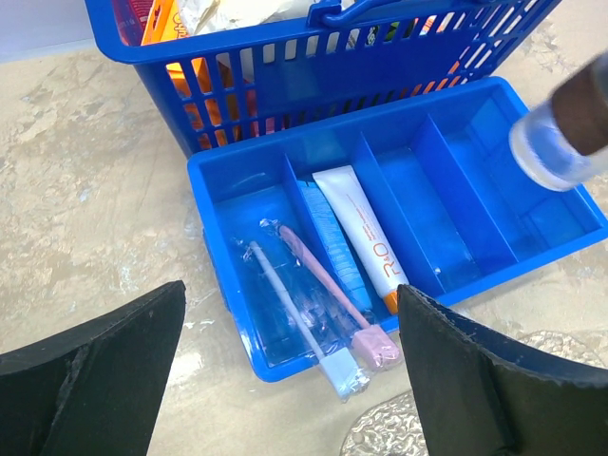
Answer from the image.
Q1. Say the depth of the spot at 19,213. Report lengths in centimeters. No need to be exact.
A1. 37 centimeters.

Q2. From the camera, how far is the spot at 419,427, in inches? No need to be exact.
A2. 13 inches.

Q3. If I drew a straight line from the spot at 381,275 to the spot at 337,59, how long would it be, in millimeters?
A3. 192 millimeters.

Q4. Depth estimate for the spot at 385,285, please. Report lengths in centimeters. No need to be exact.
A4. 35 centimeters.

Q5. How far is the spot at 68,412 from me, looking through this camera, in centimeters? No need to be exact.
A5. 8 centimeters.

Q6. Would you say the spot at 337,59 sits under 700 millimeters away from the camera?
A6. Yes.

